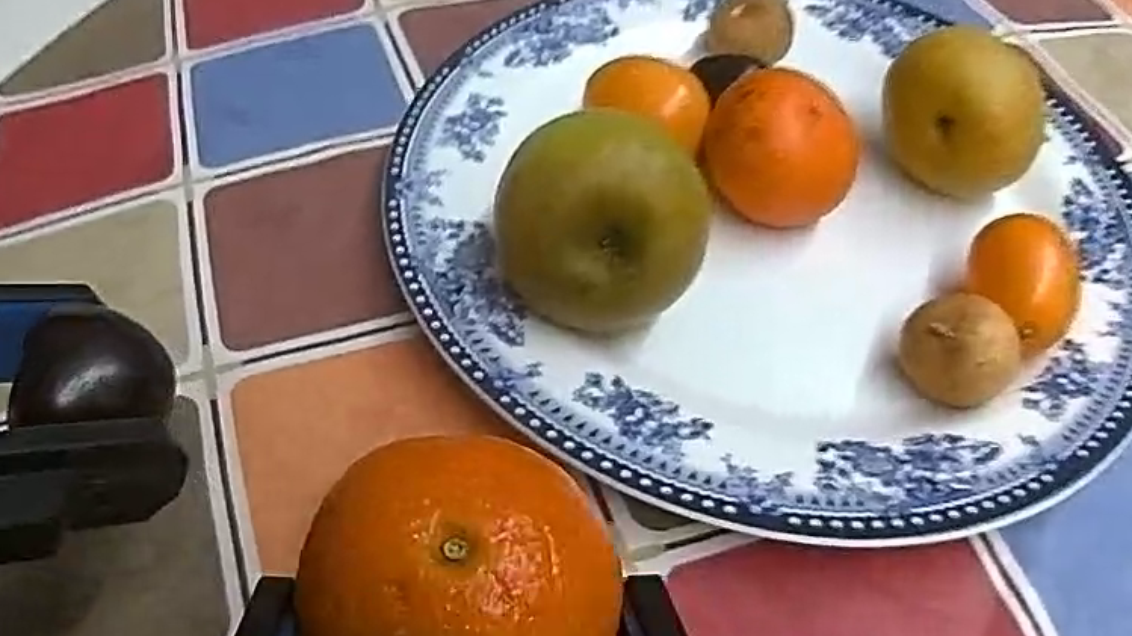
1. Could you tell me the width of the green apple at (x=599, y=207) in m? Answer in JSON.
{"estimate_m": 0.046}
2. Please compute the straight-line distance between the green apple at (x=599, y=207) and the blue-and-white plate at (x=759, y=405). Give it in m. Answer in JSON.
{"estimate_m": 0.057}
